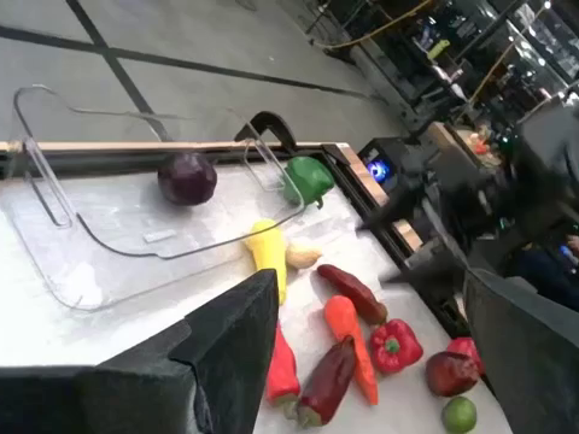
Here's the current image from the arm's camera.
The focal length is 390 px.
Give me the fingertip distance to the orange-red carrot at 340,317.
1) 11.7cm
2) 22.3cm
3) 42.6cm
4) 81.5cm
3
